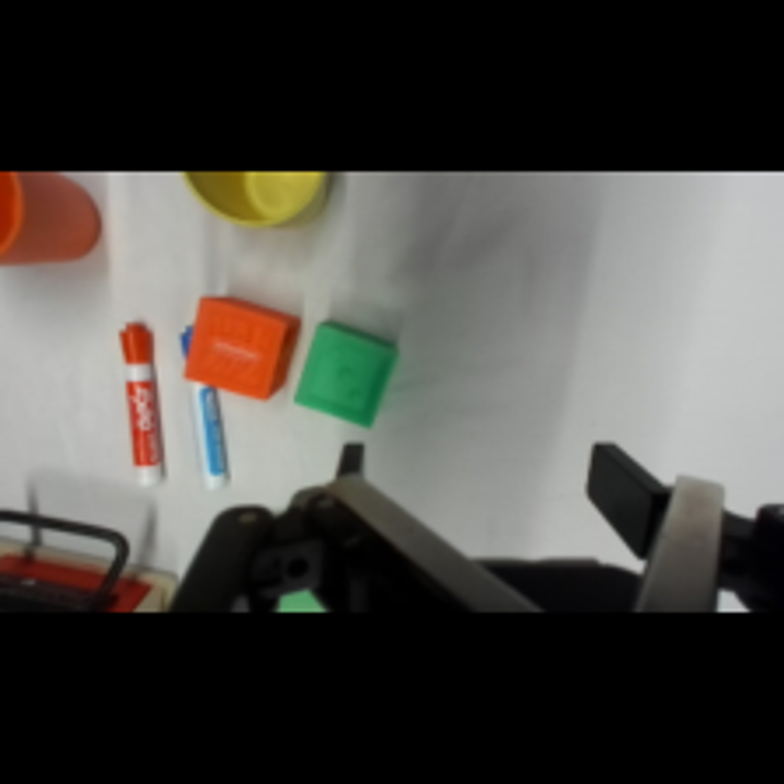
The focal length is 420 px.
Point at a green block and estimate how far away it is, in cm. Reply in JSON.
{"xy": [348, 372], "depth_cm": 29.0}
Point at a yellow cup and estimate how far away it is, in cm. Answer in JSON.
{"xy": [239, 197], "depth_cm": 27.9}
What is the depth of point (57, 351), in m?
0.32
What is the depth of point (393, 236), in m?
0.30
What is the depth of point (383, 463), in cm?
33.8
